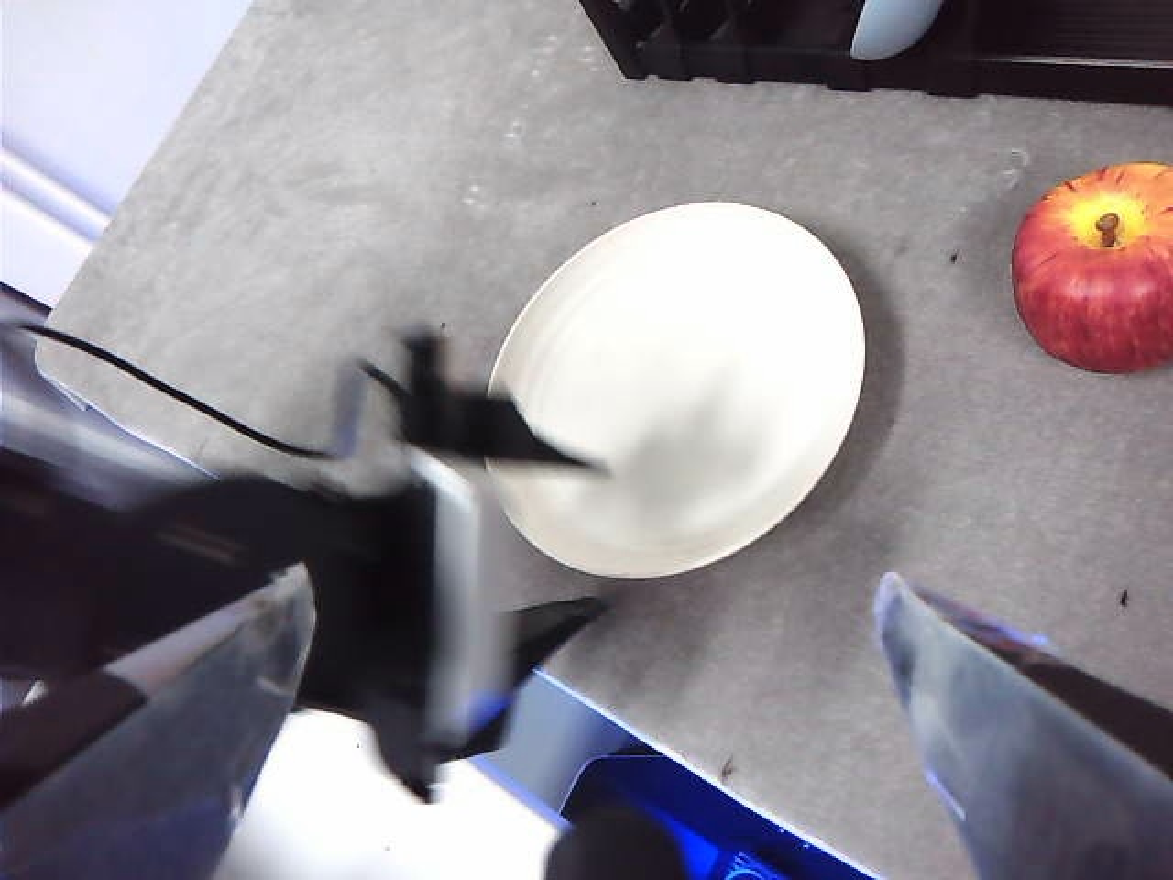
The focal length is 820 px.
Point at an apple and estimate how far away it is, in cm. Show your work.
Position in the image: (1100, 268)
Edges: (1092, 171), (1092, 371)
Size in pixels = 371 - 171 = 200 px
True size ≈ 7.3 cm
Depth = focal length × true size / size in pixels = 820 × 7.3 / 200 = 29.9 cm
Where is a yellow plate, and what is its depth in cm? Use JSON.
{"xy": [699, 369], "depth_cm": 42.6}
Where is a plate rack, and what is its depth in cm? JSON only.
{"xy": [789, 46], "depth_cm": 44.9}
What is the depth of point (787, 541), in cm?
37.1
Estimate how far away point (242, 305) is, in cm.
64.1
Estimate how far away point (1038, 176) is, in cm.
37.8
